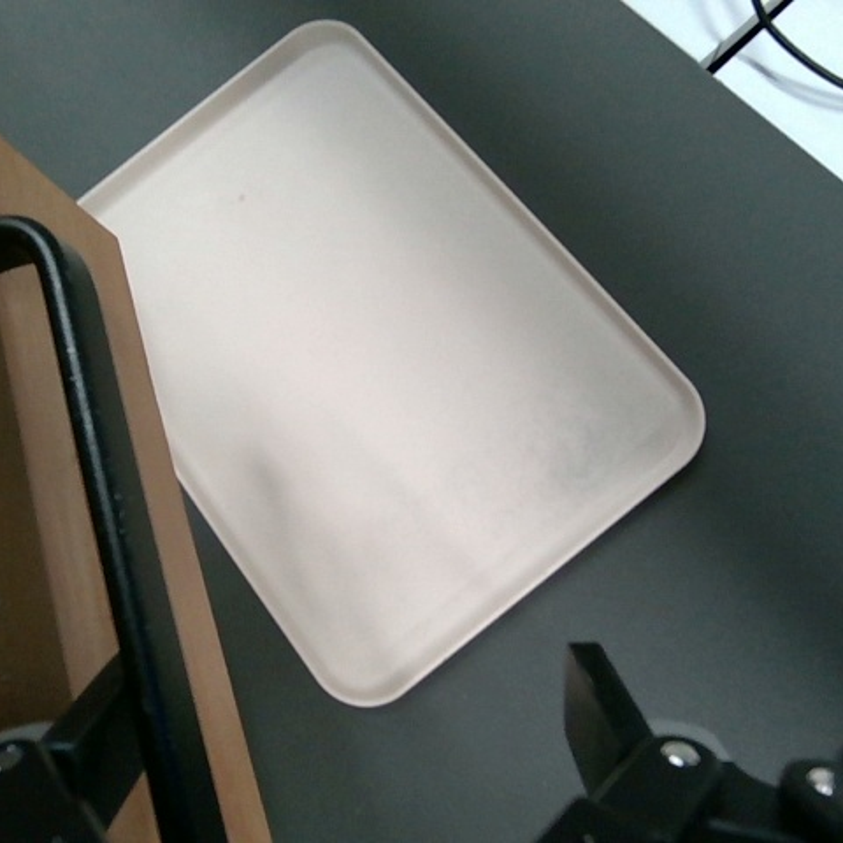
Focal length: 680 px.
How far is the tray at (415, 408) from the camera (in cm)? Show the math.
Real span ≈ 38.4 cm
Edges: (175, 125), (541, 579)
Span in the image = √((541 − 175)² + (579 − 125)²) = 583 px
Depth = focal length × real span / span in the image = 680 × 38.4 / 583 = 44.8 cm
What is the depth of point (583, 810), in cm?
7.7
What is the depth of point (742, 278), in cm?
40.3
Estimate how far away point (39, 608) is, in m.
0.154
